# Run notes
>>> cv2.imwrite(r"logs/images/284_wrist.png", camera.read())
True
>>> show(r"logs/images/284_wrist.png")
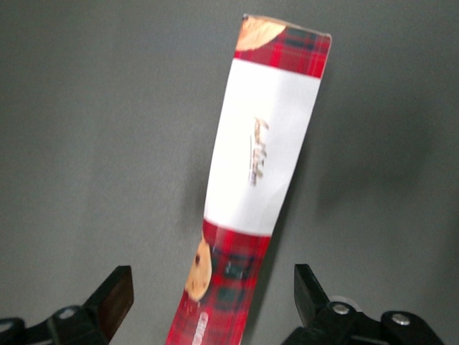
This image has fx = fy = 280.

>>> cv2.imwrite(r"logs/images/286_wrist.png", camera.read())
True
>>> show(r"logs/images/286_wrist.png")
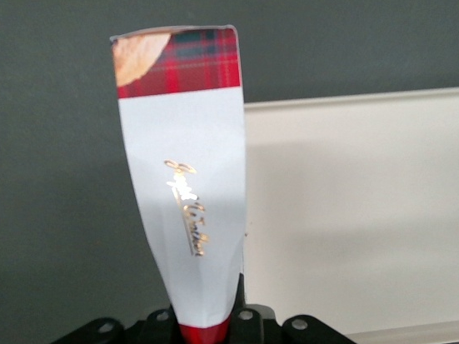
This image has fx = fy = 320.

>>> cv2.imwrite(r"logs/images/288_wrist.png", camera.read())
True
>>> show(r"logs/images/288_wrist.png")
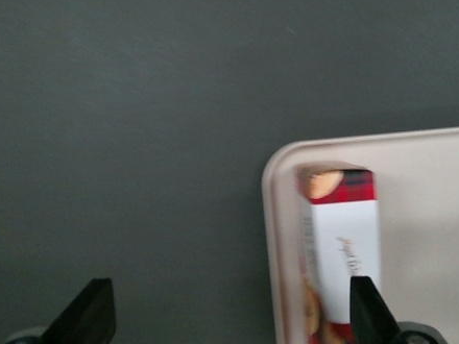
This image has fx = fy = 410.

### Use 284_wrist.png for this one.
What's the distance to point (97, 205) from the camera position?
22.8 cm

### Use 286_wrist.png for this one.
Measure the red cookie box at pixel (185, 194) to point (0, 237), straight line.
30.9 cm

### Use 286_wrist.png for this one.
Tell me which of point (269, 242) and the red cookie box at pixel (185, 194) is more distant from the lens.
point (269, 242)

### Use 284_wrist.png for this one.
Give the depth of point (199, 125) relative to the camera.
21.1 cm

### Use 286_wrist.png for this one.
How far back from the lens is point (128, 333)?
11.5 cm

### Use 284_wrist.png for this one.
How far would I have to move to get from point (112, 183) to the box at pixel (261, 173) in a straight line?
14.1 cm

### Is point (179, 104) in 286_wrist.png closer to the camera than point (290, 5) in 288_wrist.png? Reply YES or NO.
YES

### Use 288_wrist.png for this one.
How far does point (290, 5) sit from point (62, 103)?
21.2 cm

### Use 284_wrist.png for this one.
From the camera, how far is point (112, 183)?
22.5 cm

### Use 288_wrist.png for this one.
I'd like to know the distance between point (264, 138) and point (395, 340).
25.2 cm

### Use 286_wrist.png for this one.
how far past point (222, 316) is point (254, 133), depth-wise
21.3 cm

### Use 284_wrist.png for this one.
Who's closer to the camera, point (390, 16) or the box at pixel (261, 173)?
the box at pixel (261, 173)

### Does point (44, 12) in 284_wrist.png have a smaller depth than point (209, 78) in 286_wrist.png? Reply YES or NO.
NO

